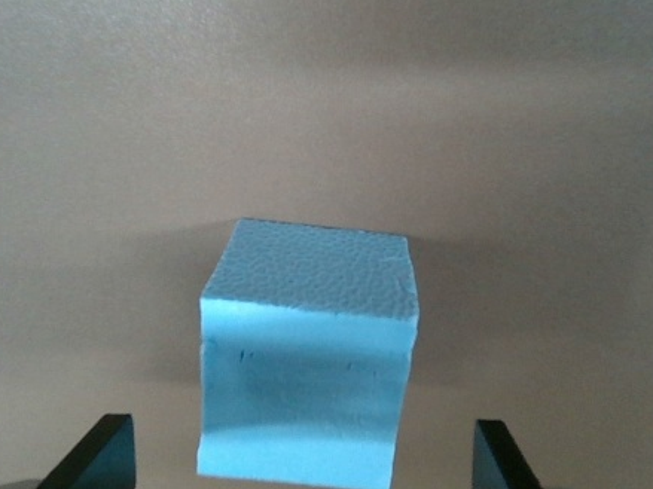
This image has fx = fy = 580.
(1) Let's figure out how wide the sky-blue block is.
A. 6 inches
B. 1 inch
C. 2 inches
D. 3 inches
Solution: C
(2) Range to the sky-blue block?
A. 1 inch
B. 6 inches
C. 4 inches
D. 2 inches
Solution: B
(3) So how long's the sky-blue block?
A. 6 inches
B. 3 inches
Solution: B
